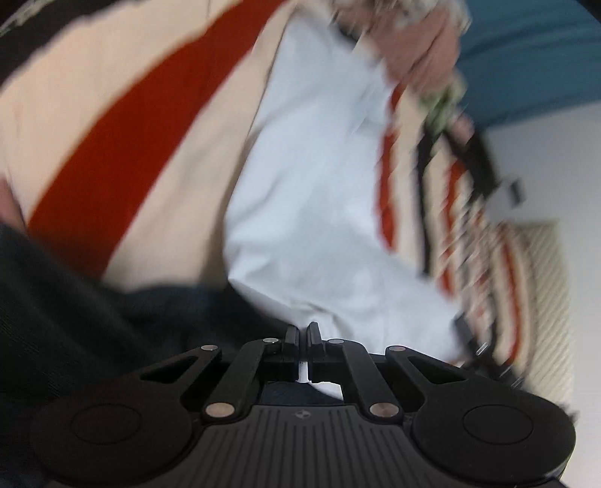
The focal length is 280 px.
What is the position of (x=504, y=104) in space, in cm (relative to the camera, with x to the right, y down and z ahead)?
(151.3, -118.8, 144.7)

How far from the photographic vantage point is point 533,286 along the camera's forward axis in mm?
1139

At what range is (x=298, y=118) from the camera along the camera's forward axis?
325 mm

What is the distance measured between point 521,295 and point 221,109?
148.9 cm

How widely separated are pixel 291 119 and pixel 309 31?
0.25m

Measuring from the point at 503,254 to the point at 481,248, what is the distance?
237 mm

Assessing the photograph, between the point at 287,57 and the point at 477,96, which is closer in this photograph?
the point at 287,57

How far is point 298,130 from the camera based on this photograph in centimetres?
32.0

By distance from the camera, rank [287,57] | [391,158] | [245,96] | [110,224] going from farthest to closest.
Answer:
[391,158]
[287,57]
[245,96]
[110,224]

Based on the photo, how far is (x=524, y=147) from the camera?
1.45 meters

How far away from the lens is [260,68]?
300 millimetres

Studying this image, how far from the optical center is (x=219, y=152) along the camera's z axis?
0.25 m

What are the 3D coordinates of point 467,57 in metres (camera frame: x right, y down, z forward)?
(1.064, -1.327, 1.215)

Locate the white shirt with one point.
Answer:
(311, 195)

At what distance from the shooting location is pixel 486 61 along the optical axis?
3.838 feet

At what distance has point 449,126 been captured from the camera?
1.20 m

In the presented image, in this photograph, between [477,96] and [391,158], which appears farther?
[477,96]

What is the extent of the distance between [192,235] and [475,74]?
6.840 ft

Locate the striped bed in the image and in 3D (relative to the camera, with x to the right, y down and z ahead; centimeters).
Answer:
(124, 124), at (-15.5, -12.0, 18.6)
